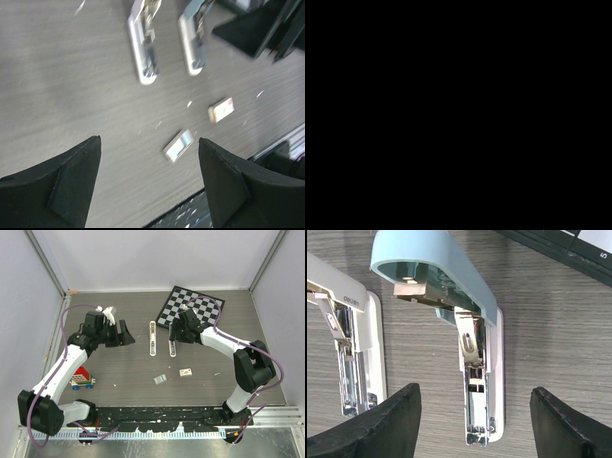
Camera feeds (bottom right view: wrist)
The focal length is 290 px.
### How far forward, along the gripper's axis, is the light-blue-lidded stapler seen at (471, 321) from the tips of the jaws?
approximately 39 millimeters

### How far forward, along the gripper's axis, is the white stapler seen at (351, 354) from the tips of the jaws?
approximately 58 millimeters

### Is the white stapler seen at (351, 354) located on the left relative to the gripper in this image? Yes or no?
yes

